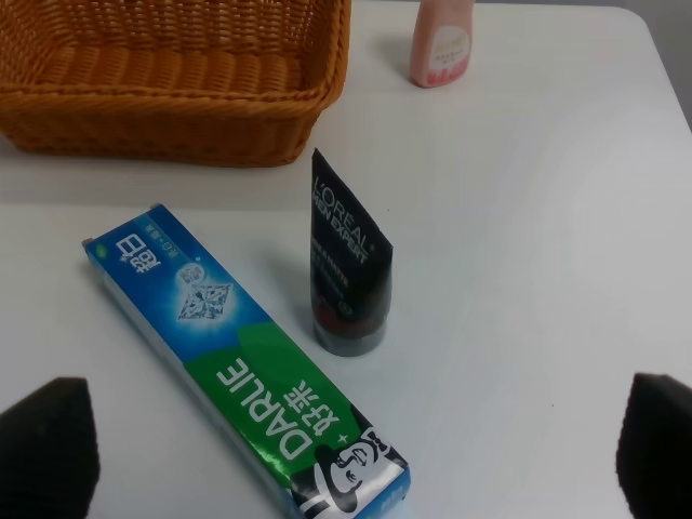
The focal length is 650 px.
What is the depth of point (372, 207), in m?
0.490
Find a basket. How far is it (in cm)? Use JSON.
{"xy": [205, 81], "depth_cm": 55.1}
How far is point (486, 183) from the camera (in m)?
0.506
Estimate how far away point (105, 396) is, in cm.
39.5
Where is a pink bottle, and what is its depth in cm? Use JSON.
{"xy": [440, 53], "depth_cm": 53.9}
